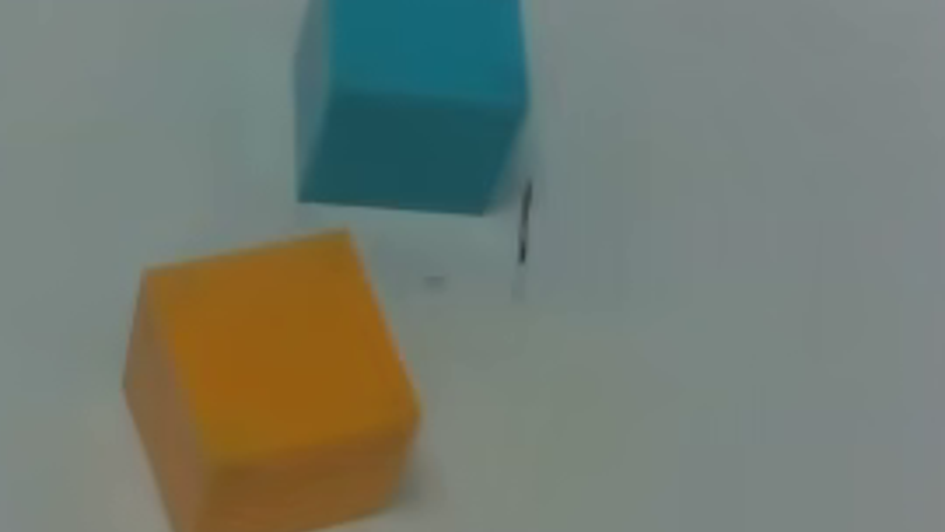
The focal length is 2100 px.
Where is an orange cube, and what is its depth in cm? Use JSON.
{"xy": [274, 393], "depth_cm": 36.7}
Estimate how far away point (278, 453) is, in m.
0.363
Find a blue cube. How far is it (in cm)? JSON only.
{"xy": [414, 68], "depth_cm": 41.5}
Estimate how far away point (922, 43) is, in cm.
49.6
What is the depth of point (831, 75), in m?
0.486
